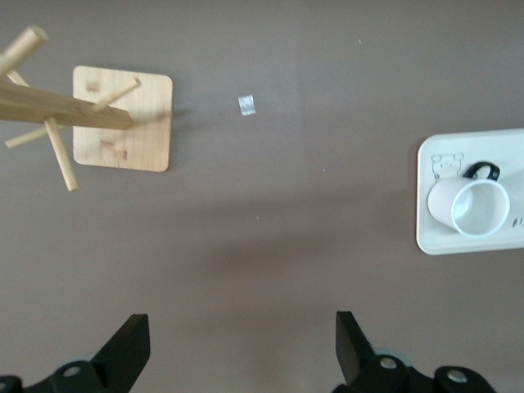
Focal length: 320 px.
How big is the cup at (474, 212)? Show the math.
Actual span ≈ 10.4 cm
Edge pixels: (458, 177), (485, 236)
Span in the image = √((485 − 458)² + (236 − 177)²) = 65 px
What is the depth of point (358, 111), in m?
0.546
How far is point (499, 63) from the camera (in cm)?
54.0
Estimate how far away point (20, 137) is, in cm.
38.7
